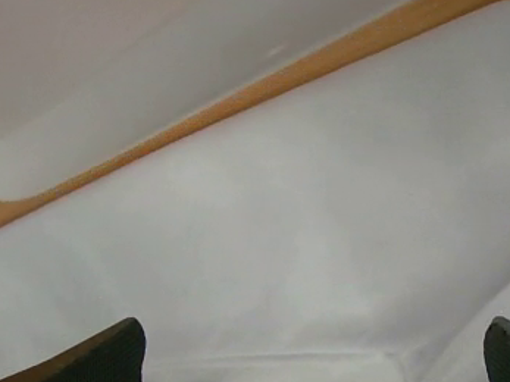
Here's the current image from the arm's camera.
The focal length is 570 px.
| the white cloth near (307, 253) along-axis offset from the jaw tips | 2.7 inches |
